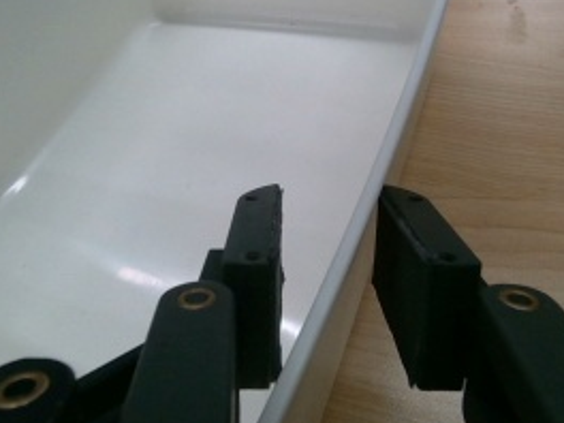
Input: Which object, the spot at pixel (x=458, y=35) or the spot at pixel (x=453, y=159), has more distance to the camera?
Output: the spot at pixel (x=458, y=35)
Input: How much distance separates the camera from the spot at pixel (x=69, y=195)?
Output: 22.2 centimeters
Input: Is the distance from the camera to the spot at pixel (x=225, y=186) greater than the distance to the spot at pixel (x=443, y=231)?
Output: yes
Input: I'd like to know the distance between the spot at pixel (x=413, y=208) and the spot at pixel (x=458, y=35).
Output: 19.1 centimeters
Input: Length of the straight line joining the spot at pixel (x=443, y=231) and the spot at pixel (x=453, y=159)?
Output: 12.7 centimeters
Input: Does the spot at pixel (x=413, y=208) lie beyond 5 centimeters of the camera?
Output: yes
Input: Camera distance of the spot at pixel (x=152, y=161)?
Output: 22.7 centimeters
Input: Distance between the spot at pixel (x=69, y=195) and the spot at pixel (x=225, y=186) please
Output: 7.7 centimeters
